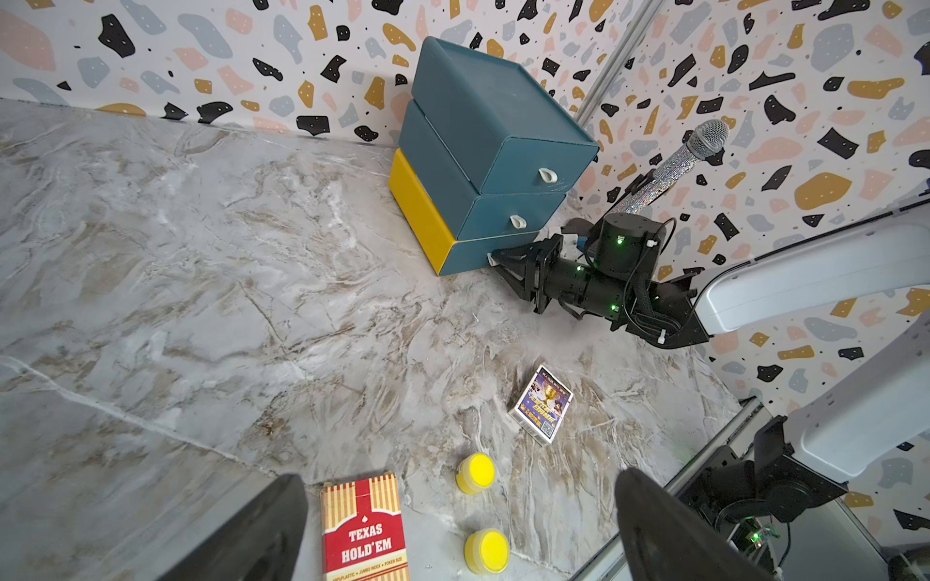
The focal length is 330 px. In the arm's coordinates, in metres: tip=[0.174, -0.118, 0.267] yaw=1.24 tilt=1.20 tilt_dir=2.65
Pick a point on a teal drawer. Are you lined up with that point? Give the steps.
Teal drawer: at (508, 134)
Where the gripper would land, going straight down: (345, 556)
Offset right in the picture ≈ 0.064 m
Offset up in the picture ≈ 0.319 m
Picture right, in the arm's axes = (cos(yaw), sin(yaw)) = (cos(1.24), sin(1.24)) = (0.325, 0.946)
Picture up, in the arm's axes = (-sin(yaw), cos(yaw)) = (-0.946, 0.325)
Move = offset right × picture right + offset up × picture up = 0.064 × (0.325, 0.946) + 0.319 × (-0.946, 0.325) = (-0.281, 0.164) m
Target = tip + move = (0.174, -0.118) + (-0.281, 0.164) = (-0.107, 0.046) m
Distance to move = √((-0.281)² + 0.164²) = 0.325 m
Lined up (within 0.02 m)? 0.325 ≥ 0.02, so no
